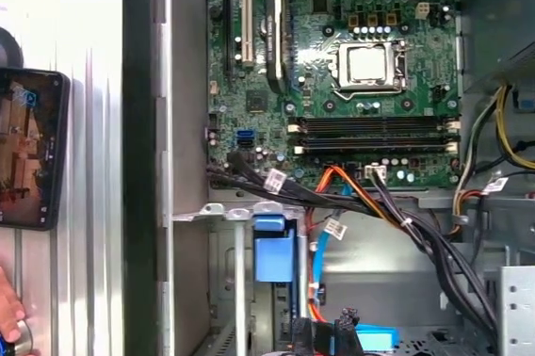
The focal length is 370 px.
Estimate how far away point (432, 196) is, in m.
0.368
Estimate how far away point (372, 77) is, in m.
0.359
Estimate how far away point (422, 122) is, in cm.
35.5
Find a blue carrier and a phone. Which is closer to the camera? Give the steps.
Blue carrier: at (275, 250), depth ~ 22.4 cm
Phone: at (33, 146), depth ~ 38.2 cm
Compare the depths: 22.4 < 38.2
Answer: blue carrier
